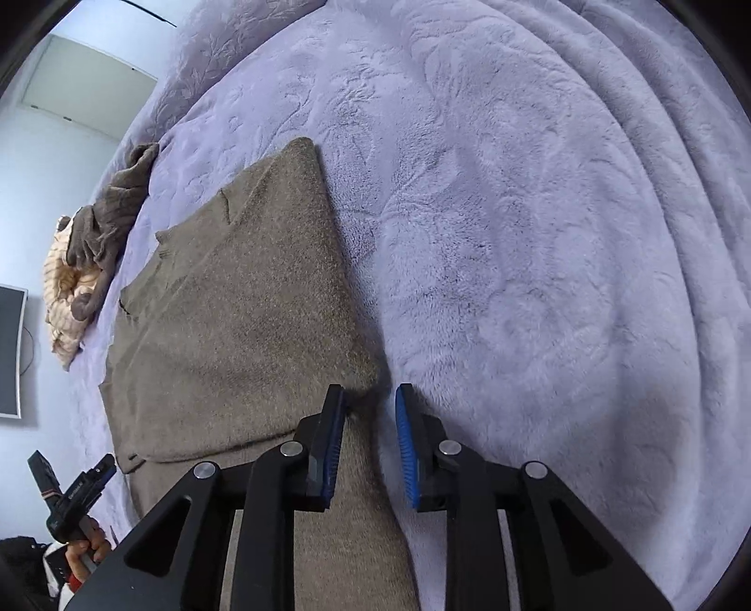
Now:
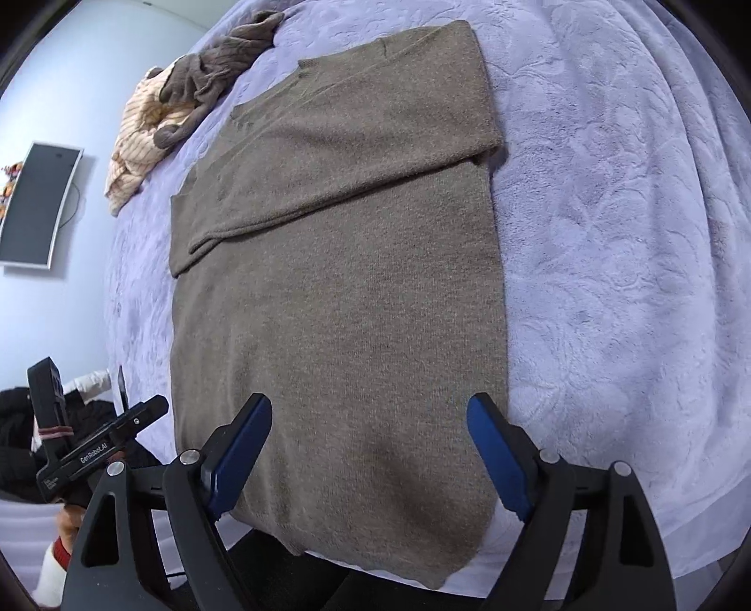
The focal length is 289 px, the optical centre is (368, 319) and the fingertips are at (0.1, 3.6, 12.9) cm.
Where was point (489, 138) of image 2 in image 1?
[356, 383]
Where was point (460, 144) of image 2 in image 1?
[322, 395]
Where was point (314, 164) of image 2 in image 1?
[190, 401]
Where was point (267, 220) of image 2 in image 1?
[173, 457]
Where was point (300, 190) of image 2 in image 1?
[188, 430]
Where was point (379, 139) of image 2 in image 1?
[235, 379]
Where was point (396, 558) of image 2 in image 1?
out of view
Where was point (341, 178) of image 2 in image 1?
[216, 426]
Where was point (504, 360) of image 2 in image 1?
out of view
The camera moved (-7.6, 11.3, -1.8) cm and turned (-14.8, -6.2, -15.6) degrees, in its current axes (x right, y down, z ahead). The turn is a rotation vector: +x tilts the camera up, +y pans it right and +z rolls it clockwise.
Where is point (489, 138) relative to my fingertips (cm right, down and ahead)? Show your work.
Match in image 1: (356, 383)
Lens distortion: too large to triangulate
Estimated depth ≈ 15.0 cm
Right of the camera ≈ 8.0 cm
Down from the camera ≈ -11.9 cm
Offset = (right, down, depth) - fingertips = (8.0, -11.9, 15.0) - (0.1, 3.6, 12.9) = (7.9, -15.5, 2.1) cm
If I closed now, would that point be between the fingertips? no
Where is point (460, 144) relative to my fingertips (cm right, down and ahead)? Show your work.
Match in image 1: (322, 395)
Lens distortion: too large to triangulate
Estimated depth ≈ 16.1 cm
Right of the camera ≈ 6.2 cm
Down from the camera ≈ -11.8 cm
Offset = (right, down, depth) - fingertips = (6.2, -11.8, 16.1) - (0.1, 3.6, 12.9) = (6.1, -15.4, 3.2) cm
If I closed now, would that point be between the fingertips? no
